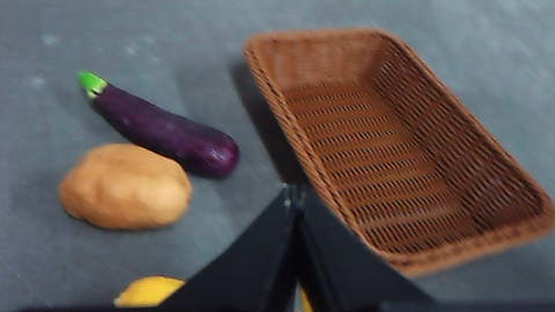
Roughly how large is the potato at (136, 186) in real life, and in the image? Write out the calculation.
Actual size ~ 9.2 cm
Edge pixels: (59, 186), (191, 186)
Apparent size = 191 - 59 = 132 px
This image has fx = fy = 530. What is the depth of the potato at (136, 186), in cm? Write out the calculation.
Depth = focal length * actual size / apparent size = 530 * 9.2 / 132 = 36.9 cm
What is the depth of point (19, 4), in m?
0.604
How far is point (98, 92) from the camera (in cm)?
48.1
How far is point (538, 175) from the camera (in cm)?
56.7
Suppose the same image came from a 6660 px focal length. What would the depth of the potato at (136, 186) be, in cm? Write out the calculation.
Depth = focal length * actual size / apparent size = 6660 * 9.2 / 132 = 464.2 cm
